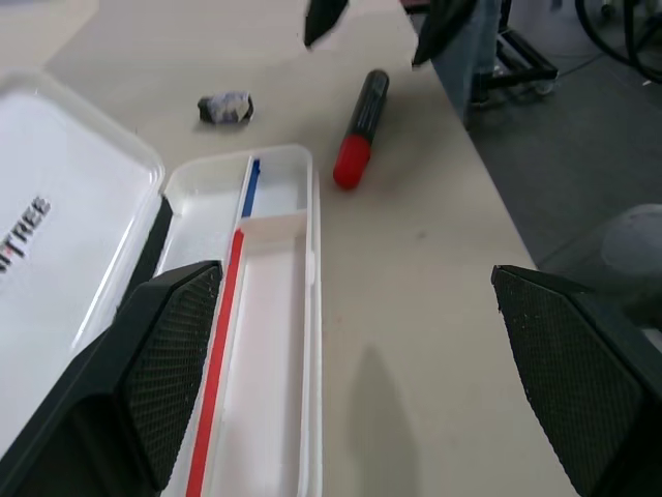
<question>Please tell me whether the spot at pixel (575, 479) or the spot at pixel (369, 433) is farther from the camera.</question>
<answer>The spot at pixel (369, 433), by depth.</answer>
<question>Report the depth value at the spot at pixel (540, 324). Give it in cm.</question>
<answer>8.0 centimetres.</answer>
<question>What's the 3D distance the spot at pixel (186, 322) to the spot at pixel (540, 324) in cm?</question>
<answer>Roughly 6.9 centimetres.</answer>
